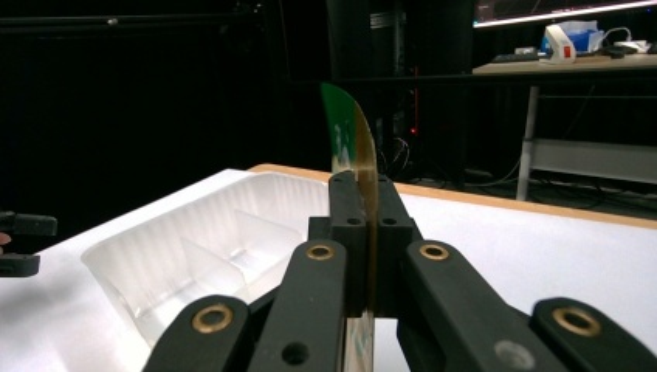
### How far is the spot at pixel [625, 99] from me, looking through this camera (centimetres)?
137.2

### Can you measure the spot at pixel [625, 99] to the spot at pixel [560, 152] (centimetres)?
30.5

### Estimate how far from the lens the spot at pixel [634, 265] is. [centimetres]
32.8

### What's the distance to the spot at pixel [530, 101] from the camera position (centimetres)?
144.8

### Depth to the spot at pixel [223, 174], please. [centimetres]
75.1

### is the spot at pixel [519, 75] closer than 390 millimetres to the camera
nope

